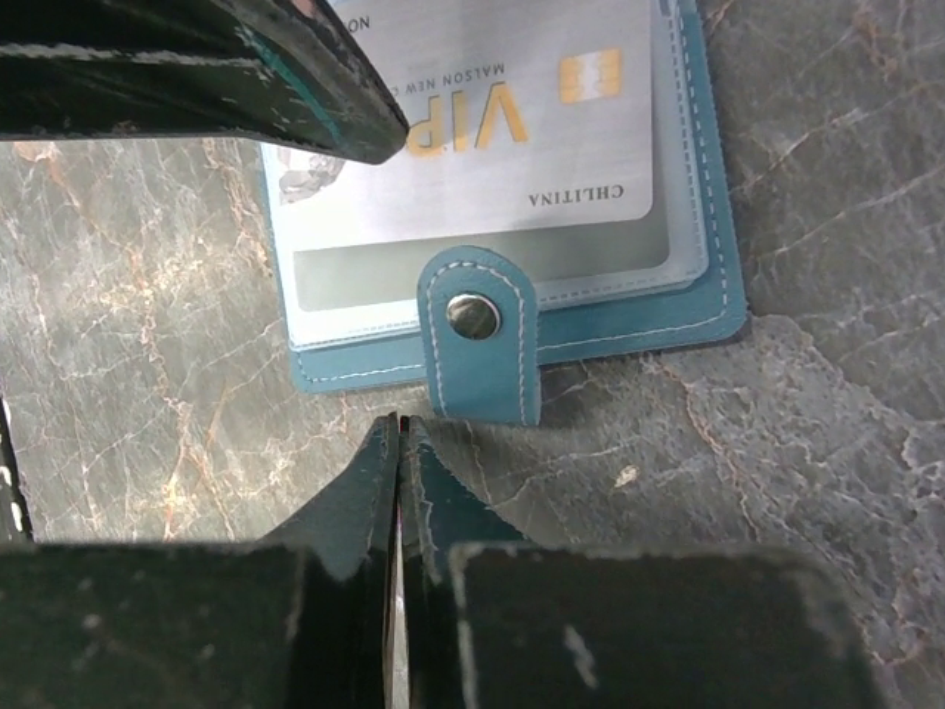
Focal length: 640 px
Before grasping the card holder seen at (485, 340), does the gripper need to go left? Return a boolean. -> false
